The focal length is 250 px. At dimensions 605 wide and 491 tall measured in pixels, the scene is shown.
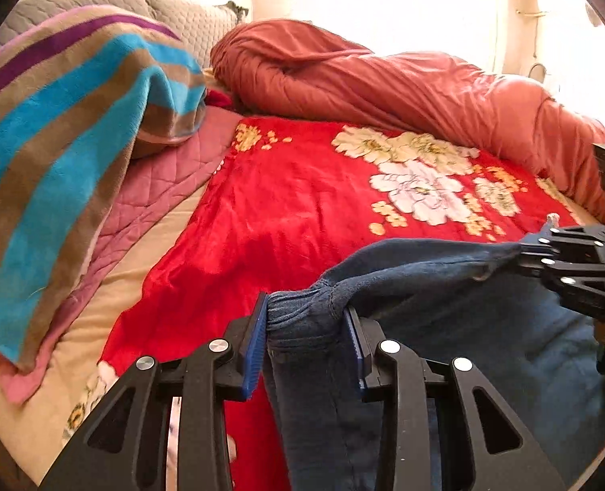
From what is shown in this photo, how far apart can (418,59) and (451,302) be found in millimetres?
700

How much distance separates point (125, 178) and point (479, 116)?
2.390 ft

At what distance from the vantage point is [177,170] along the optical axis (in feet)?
1.11

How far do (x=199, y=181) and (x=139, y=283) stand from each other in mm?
201

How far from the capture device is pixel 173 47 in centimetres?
28.1

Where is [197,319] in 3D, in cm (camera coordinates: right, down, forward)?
(-8.8, 6.2, 18.8)

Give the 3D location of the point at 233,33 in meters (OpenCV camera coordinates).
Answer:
(-0.184, -0.562, 0.456)

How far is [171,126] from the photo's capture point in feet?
0.94

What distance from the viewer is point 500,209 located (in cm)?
32.2

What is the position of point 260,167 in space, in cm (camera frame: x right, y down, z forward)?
(-6.4, -12.1, 36.5)

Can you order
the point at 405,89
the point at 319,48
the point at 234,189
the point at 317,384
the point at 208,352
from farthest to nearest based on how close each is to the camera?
the point at 319,48
the point at 405,89
the point at 234,189
the point at 317,384
the point at 208,352

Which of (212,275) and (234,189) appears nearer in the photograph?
(212,275)

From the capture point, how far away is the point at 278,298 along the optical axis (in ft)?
0.38

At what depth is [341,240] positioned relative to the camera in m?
0.25

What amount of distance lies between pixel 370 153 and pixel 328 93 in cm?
23.3

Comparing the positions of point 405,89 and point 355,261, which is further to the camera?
point 405,89

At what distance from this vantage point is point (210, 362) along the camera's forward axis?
65 mm

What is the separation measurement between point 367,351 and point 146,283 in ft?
0.64

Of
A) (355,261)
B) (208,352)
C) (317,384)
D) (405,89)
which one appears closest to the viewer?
(208,352)

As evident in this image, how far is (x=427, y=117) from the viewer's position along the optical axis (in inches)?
18.16

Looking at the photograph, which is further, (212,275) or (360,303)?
(212,275)

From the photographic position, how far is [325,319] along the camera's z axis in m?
0.11

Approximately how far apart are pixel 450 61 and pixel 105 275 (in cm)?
93.1
